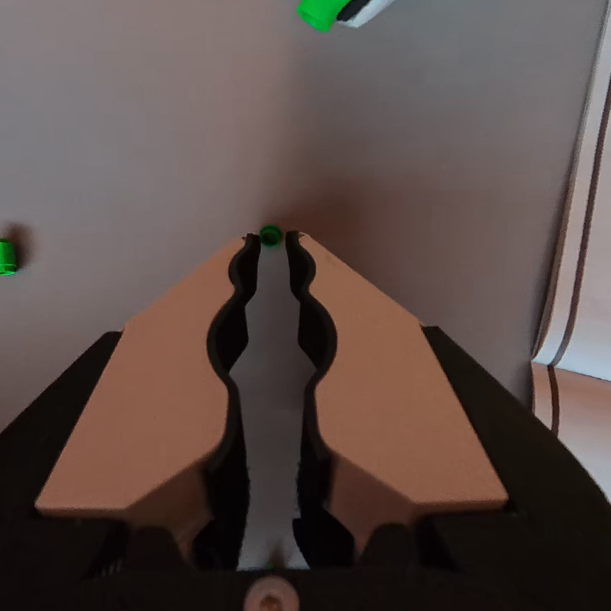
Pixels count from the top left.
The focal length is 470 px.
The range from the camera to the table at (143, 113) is 6.2in.
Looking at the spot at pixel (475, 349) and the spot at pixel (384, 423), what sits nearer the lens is the spot at pixel (384, 423).
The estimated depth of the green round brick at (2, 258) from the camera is 5.7in.
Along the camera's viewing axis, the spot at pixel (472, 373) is 3.4in out.
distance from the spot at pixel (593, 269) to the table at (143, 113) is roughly 6.2in
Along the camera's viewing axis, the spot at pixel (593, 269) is 6.2in out.
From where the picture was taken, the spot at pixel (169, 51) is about 6.2in away.
